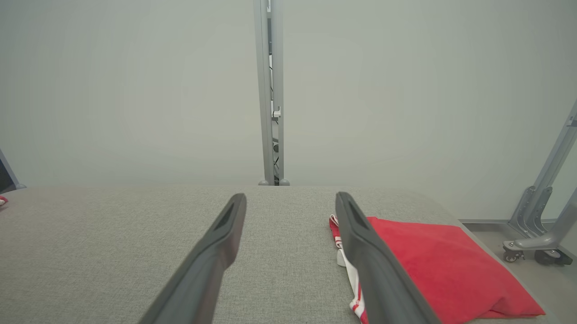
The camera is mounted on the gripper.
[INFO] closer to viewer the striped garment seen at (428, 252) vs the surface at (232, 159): The striped garment seen at (428, 252)
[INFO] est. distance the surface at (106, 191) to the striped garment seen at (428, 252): 0.628 m
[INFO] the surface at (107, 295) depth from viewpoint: 0.250 m
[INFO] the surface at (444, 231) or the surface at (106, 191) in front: The surface at (444, 231)
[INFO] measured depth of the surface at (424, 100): 0.672 m
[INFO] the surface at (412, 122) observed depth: 0.700 m
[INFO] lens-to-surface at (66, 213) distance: 0.400 m
